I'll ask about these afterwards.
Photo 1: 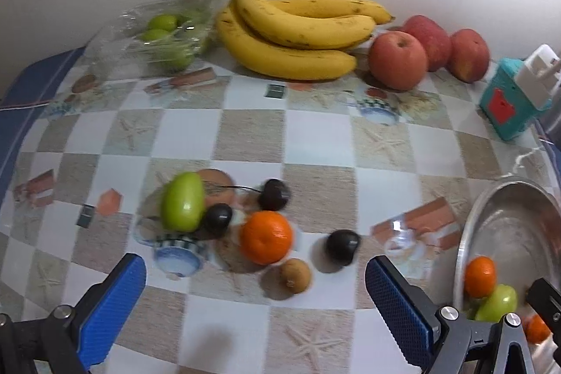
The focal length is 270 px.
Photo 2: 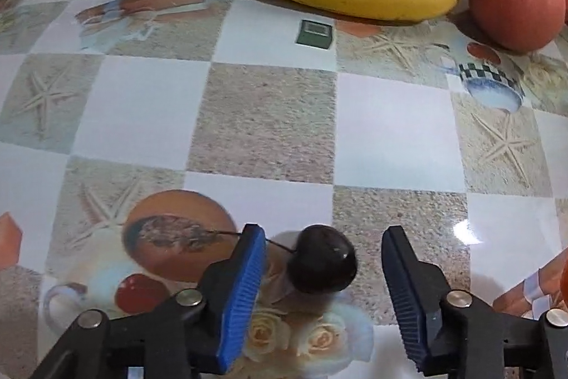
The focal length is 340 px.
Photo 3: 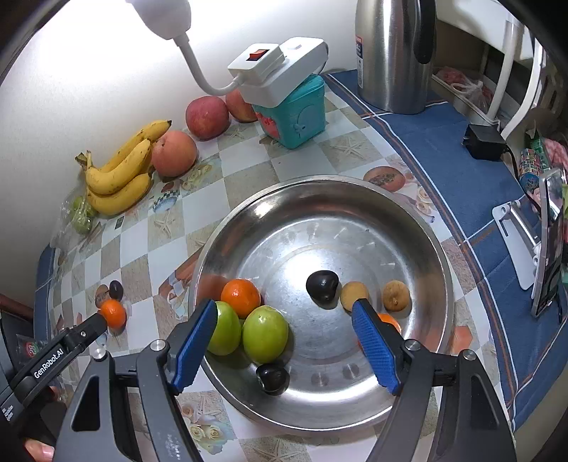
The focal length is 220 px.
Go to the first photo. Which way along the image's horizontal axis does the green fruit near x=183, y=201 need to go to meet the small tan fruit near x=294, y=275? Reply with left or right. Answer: right
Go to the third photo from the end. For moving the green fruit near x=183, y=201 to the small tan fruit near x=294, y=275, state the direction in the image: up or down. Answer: down
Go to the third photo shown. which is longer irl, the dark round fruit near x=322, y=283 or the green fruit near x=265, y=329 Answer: the green fruit
